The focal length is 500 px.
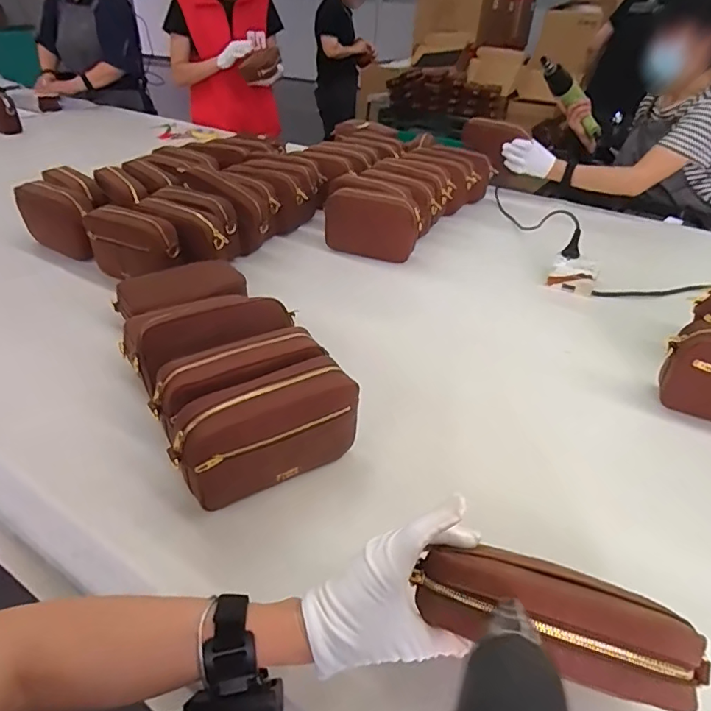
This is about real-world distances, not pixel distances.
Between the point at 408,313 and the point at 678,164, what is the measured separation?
84.6cm

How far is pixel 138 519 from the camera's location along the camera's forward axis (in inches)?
20.00

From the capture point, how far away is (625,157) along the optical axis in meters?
1.36

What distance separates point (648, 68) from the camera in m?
1.27

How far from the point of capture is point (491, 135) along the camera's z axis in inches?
53.30

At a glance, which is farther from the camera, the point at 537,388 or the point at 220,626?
the point at 537,388

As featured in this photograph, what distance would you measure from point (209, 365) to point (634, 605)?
432mm

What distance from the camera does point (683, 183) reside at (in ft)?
4.02

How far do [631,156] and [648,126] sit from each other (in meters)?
0.07

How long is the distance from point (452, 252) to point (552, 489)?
22.53 inches

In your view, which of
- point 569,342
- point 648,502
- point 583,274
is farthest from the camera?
point 583,274

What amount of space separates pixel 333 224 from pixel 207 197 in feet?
0.81

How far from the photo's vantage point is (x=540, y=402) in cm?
72.9

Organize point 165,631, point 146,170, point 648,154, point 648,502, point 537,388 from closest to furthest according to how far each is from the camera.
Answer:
point 165,631, point 648,502, point 537,388, point 146,170, point 648,154

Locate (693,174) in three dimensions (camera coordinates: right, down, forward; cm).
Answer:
(82.0, -44.0, 121.2)

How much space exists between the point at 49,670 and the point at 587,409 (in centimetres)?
67.5

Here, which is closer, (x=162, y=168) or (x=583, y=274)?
(x=583, y=274)

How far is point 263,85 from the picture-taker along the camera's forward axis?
1.79 metres

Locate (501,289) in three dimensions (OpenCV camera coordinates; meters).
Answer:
(0.275, -0.124, 0.941)

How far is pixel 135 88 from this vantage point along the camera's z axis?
1990 millimetres

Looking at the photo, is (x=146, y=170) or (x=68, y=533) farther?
(x=146, y=170)

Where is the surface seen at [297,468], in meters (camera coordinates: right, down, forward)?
(-0.064, 0.125, 0.552)

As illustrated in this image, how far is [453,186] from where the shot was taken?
116.7 cm
